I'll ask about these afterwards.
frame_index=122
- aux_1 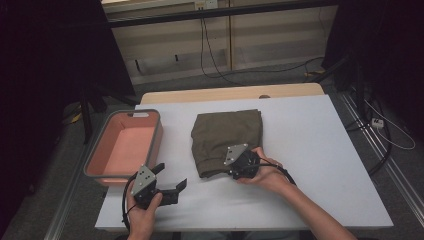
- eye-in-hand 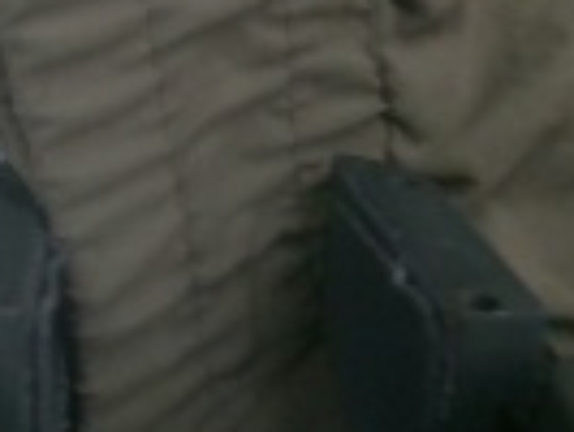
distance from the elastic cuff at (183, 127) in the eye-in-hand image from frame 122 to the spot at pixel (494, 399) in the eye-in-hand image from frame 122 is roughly 0.03 m
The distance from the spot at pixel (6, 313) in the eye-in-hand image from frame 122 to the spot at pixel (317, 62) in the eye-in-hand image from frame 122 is 0.04 m.
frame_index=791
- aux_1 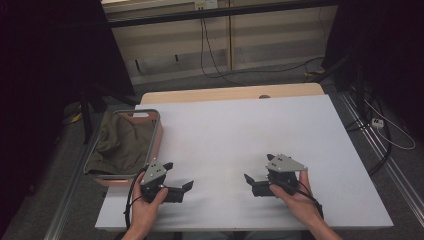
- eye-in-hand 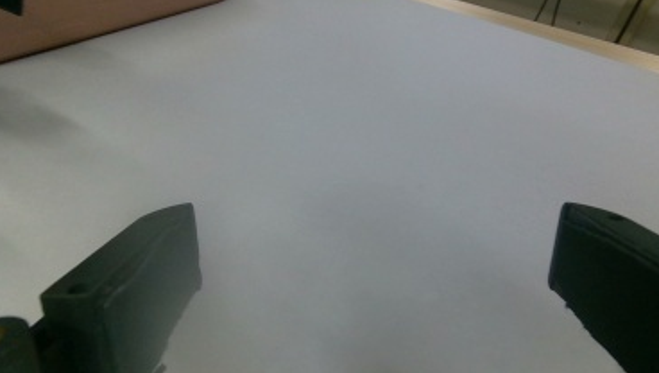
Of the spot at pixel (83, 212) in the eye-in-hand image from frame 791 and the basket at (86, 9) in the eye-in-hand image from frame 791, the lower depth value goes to the spot at pixel (83, 212) in the eye-in-hand image from frame 791.
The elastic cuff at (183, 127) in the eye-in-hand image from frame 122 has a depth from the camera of 0.09 m.
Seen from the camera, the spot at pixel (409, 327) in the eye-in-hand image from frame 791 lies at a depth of 0.15 m.
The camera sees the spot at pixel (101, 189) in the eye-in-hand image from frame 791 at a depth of 0.21 m.
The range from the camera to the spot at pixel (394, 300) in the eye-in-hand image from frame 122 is 0.08 m.
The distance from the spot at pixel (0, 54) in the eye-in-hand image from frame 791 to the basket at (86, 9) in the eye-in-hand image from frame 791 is 0.07 m.
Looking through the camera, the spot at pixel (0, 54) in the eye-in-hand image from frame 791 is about 0.29 m away.
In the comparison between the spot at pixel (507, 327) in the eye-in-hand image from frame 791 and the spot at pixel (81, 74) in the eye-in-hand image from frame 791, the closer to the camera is the spot at pixel (507, 327) in the eye-in-hand image from frame 791.
